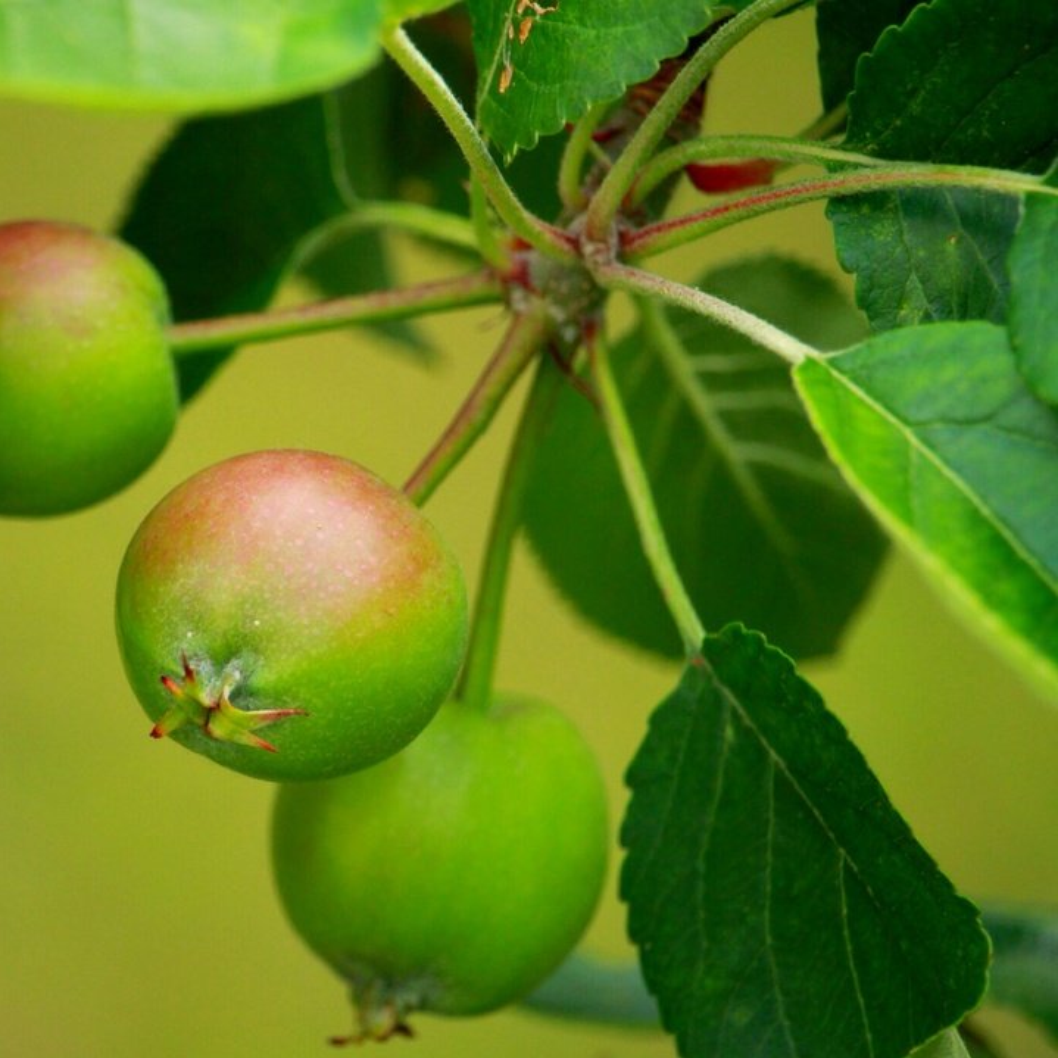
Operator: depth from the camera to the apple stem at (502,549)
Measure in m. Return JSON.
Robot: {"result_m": 0.231}
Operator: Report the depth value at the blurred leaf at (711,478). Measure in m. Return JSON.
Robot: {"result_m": 0.282}
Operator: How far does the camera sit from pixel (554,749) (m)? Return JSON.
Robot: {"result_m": 0.224}
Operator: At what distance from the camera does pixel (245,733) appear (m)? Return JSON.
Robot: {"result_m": 0.188}
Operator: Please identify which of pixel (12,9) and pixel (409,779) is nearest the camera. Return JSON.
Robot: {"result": "pixel (12,9)"}
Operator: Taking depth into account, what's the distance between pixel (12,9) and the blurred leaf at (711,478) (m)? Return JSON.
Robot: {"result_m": 0.140}
